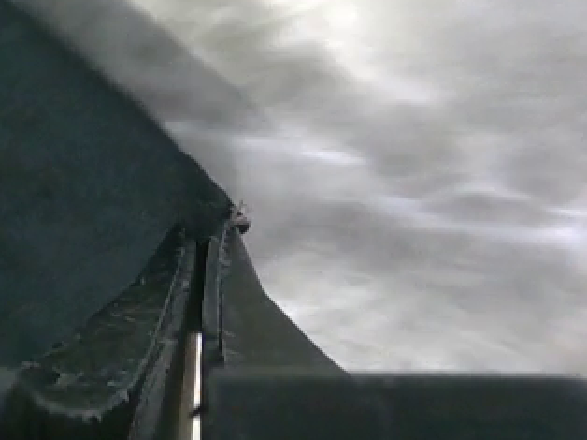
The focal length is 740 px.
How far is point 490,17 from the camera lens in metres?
0.15

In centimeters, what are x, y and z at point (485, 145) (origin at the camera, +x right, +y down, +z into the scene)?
(4.3, -1.7, 17.1)

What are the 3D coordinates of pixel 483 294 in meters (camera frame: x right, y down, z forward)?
(0.048, 0.019, 0.197)

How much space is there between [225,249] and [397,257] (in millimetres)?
73

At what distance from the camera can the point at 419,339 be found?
20.5 cm

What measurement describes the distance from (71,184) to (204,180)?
3.0cm

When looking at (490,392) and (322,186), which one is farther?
(322,186)

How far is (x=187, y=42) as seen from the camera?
153 mm

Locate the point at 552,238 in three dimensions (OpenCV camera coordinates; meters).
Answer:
(0.063, 0.004, 0.187)

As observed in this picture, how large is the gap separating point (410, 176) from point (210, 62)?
2.14 inches

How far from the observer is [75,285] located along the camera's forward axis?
17.7 cm

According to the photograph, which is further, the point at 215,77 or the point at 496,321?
the point at 496,321

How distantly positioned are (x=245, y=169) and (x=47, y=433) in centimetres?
13.3

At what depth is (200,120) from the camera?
0.16m

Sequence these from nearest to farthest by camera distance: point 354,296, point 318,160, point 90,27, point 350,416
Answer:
1. point 350,416
2. point 90,27
3. point 318,160
4. point 354,296

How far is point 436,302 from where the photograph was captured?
7.77 inches

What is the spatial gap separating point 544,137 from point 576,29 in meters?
0.03

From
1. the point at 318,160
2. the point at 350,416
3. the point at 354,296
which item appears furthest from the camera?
the point at 354,296

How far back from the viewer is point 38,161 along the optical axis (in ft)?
0.53

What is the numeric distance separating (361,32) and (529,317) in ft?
0.30

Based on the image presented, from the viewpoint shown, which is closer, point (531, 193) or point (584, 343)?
point (531, 193)

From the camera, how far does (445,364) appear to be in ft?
0.69

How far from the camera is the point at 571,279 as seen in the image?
19.4cm
